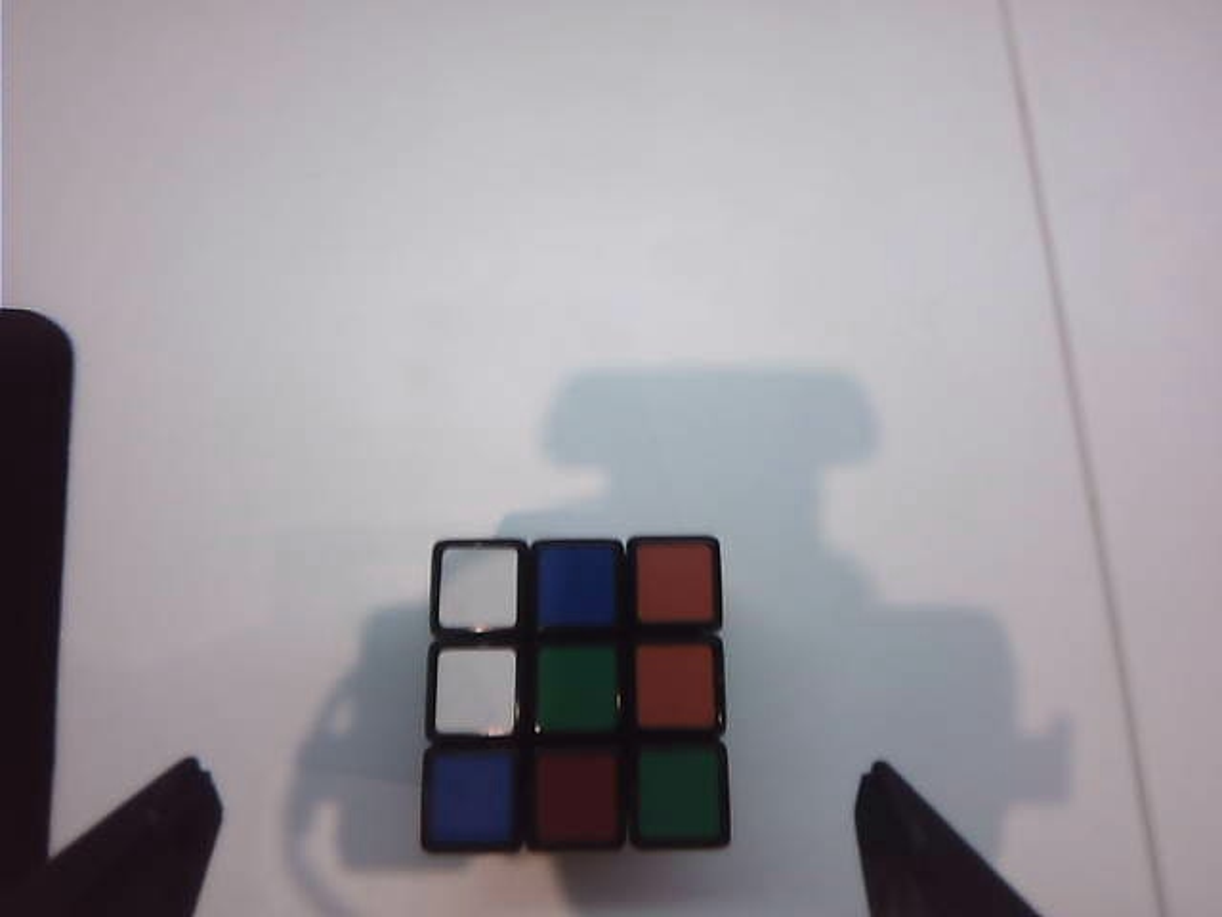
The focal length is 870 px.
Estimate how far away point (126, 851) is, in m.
0.079
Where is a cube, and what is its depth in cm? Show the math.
Position in the image: (468, 812)
Edges: (422, 799), (518, 799)
Apparent span = 518 - 422 = 96 px
Real span ~ 1.8 cm
Distance = focal length * real span / apparent span = 870 * 1.8 / 96 = 16.3 cm
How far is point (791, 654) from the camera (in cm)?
22.6
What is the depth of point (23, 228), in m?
0.245
